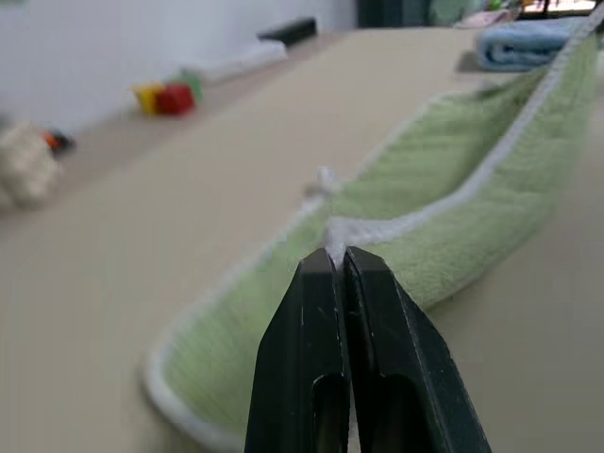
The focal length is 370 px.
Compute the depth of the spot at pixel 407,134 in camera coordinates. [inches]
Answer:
14.7
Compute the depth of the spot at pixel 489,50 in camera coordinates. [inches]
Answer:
20.8
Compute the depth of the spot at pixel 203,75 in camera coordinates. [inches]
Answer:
26.1
